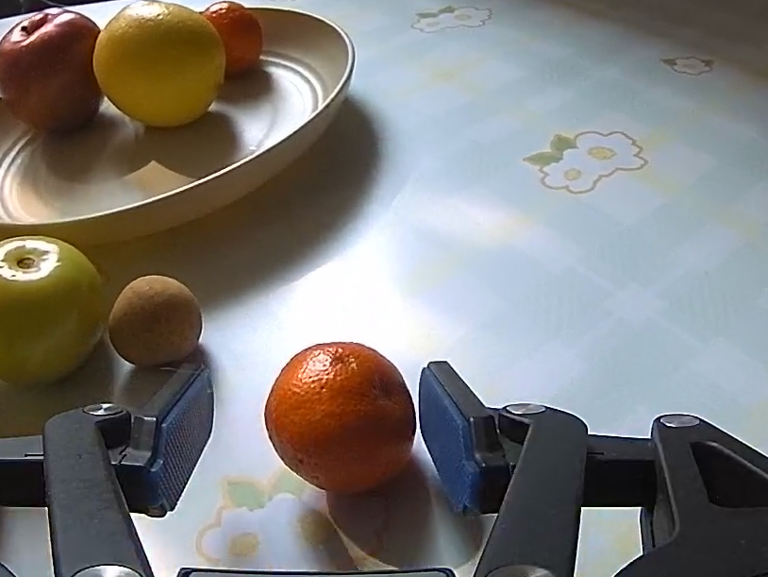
Scanning the photo from its right edge to its left, does the centre come before or after the brown round fruit seen at (156, 318)?
(A) after (B) before
(B) before
If you read the image row by row starting at the bottom edge, which of the brown round fruit seen at (156, 318) or the bright orange tangerine seen at (342, 431) comes up first?
(A) the brown round fruit (B) the bright orange tangerine
(B) the bright orange tangerine
Which side of the bright orange tangerine seen at (342, 431) is the midpoint between the green apple seen at (28, 313) and the bright orange tangerine seen at (342, 431), left or right?
(A) left (B) right
(A) left
If something moved straight from the lens to each object at the same pace, which trip, to the bright orange tangerine seen at (342, 431) or the green apple seen at (28, 313), would be slower?
(A) the green apple (B) the bright orange tangerine
(A) the green apple
If the camera faces along -z, as in OpenGL, which would have the smaller z coordinate, the bright orange tangerine seen at (342, 431) or the green apple seen at (28, 313)?
(A) the bright orange tangerine (B) the green apple
(B) the green apple
Coming at the bright orange tangerine seen at (342, 431) from the side opposite the brown round fruit seen at (156, 318): is that the right or left in the camera image?
(A) right (B) left
(A) right
